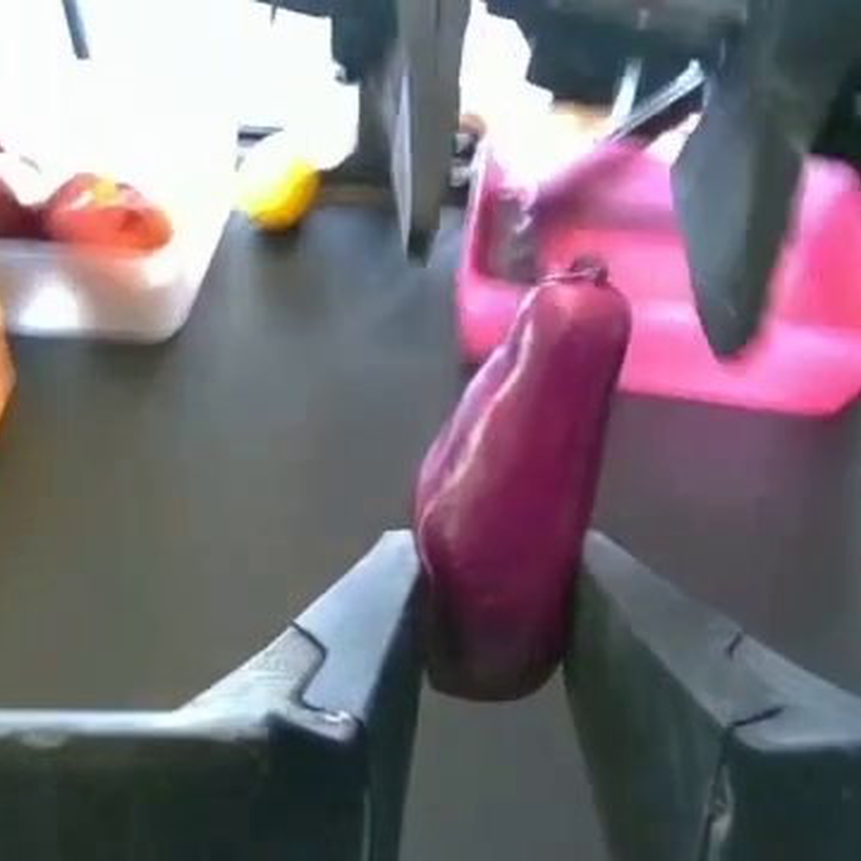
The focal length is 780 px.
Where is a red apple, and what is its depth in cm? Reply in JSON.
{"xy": [101, 216], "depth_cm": 44.3}
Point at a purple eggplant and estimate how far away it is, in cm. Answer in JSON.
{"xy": [505, 489], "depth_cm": 9.3}
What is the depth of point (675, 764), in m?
0.065
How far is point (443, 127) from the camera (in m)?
0.156
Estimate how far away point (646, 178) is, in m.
0.581
